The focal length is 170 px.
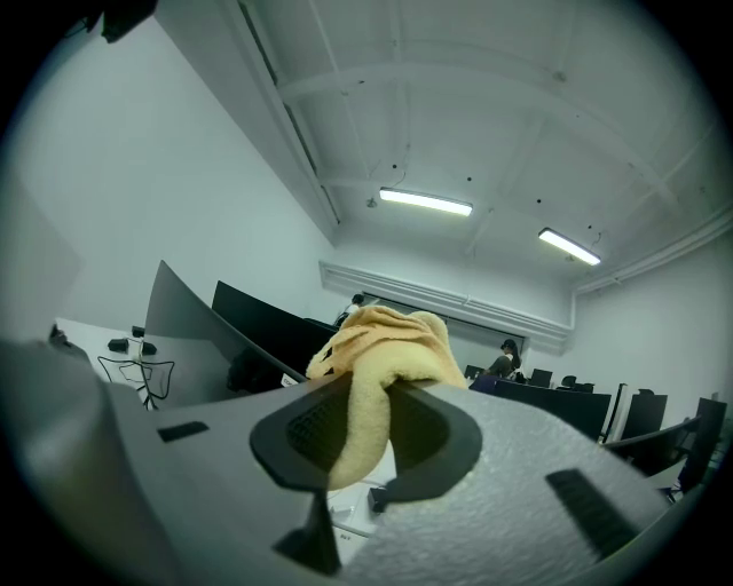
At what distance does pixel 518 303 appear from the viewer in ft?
8.677

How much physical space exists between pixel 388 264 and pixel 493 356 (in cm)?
276.8

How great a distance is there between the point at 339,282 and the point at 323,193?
1.840 meters

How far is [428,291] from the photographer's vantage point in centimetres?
285.9

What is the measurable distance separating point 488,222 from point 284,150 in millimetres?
3256

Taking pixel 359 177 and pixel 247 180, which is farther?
pixel 359 177

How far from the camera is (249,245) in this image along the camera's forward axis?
169.0 cm

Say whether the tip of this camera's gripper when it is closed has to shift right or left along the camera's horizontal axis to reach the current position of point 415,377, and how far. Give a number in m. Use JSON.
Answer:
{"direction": "right", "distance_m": 0.033}

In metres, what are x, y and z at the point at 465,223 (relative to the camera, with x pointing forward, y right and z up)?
(2.659, 1.715, 1.136)

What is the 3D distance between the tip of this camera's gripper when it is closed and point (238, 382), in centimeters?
15.0

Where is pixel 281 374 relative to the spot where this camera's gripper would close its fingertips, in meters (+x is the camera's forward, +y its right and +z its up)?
(0.022, -0.065, -0.020)

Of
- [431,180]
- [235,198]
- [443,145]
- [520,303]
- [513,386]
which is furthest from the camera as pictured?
[520,303]

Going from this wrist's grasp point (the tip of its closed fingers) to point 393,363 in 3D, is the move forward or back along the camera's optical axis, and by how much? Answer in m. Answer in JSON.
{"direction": "back", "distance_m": 0.020}

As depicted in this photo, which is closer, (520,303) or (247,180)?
(247,180)

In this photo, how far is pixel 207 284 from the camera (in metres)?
1.285

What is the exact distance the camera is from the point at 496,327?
2.898m

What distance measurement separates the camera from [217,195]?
116.5cm

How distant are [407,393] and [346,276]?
364.9 cm

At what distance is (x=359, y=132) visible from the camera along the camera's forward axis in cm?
185.8

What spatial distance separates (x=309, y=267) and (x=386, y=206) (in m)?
1.815

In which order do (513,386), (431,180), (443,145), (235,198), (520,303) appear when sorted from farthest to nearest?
(520,303), (431,180), (443,145), (235,198), (513,386)

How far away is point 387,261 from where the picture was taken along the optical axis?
343.7 cm

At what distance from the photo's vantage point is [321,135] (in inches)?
80.21

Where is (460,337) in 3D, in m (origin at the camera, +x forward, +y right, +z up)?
(3.078, 1.845, -0.945)

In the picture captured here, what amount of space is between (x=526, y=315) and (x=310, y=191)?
4.356m

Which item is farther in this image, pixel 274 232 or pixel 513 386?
pixel 274 232

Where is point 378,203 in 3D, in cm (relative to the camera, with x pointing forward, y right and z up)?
(304.7, 21.9, 161.8)
